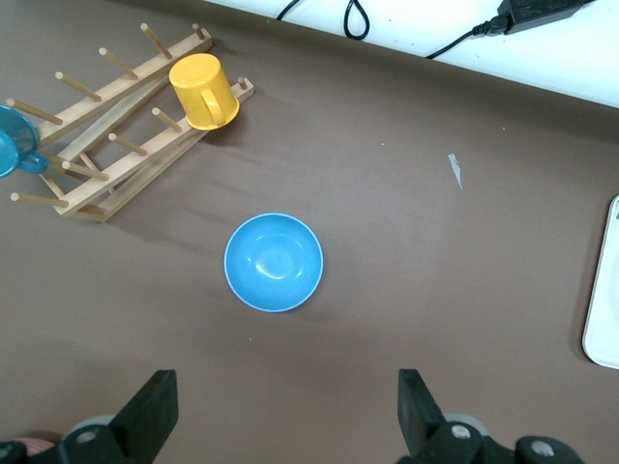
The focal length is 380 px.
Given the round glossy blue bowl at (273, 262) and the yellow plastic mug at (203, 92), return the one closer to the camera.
The yellow plastic mug.
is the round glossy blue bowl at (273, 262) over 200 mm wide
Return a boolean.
False
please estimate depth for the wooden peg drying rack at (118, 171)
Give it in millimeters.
488 mm.
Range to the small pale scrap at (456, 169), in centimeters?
55.9 cm.
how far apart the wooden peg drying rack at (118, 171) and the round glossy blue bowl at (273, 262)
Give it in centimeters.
24.0 cm.
